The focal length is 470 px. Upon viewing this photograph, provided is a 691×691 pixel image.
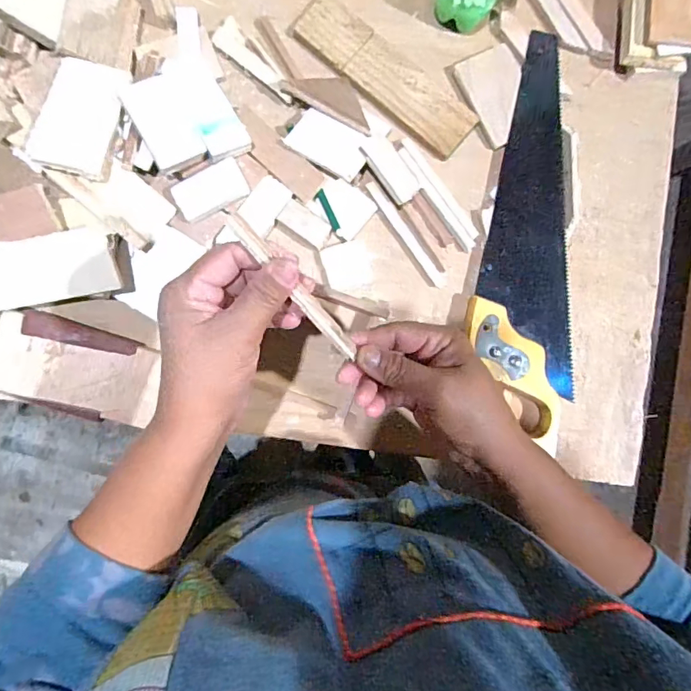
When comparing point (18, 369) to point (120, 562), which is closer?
point (120, 562)

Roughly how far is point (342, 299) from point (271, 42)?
26.7 centimetres

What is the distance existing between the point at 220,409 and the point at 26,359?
10.14 inches

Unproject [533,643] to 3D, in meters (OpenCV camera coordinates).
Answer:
(0.088, 0.140, 0.230)

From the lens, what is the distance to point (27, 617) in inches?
10.25

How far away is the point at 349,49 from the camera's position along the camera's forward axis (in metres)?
0.454

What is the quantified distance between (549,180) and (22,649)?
532 mm

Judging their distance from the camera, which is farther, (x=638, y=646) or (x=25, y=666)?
(x=25, y=666)

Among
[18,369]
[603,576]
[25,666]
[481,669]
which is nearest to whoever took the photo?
[481,669]

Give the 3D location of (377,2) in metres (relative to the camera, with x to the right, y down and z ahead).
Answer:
(0.033, -0.347, 0.470)

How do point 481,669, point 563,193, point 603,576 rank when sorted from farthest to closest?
point 563,193, point 603,576, point 481,669

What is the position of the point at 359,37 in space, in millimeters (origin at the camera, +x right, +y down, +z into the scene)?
(14, -302, 455)

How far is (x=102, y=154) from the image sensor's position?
41.2cm

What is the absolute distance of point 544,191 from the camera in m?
0.458

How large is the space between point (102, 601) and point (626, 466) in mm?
453

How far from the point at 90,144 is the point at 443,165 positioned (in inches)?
12.84

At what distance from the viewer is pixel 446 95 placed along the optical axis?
1.499 ft

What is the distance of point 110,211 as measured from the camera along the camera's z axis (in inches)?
16.68

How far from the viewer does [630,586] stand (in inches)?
12.38

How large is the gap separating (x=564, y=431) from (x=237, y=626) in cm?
34.0

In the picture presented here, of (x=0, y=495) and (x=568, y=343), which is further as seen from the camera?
(x=0, y=495)

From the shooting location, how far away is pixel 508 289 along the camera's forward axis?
455 millimetres

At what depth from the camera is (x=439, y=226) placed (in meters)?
0.459
